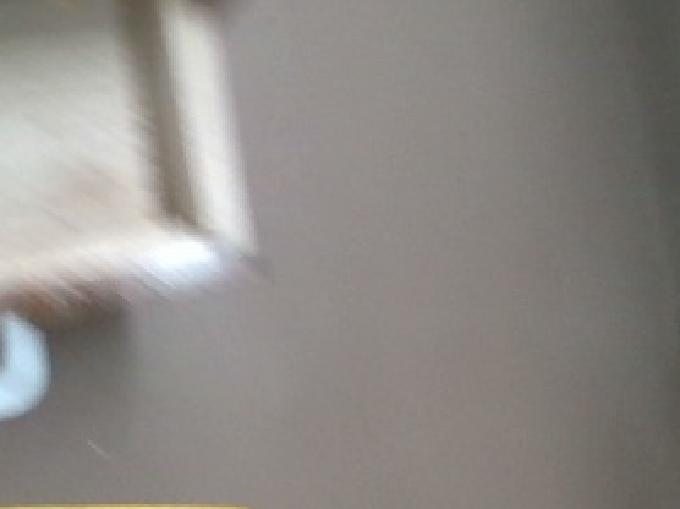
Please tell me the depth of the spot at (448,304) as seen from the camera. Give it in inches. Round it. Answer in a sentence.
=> The estimated depth of the spot at (448,304) from the camera is 22 in.
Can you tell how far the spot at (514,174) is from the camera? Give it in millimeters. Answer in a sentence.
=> The camera is separated from the spot at (514,174) by 580 mm.
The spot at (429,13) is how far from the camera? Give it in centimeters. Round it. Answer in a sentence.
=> From the lens, the spot at (429,13) is about 57 cm away.
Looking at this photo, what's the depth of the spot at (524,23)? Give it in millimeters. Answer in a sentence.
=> From the viewpoint of this photo, the spot at (524,23) is 590 mm away.
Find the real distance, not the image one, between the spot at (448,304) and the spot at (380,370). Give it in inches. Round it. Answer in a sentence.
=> The actual distance between the spot at (448,304) and the spot at (380,370) is close to 2 in.
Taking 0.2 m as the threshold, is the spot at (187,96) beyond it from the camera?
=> Yes.
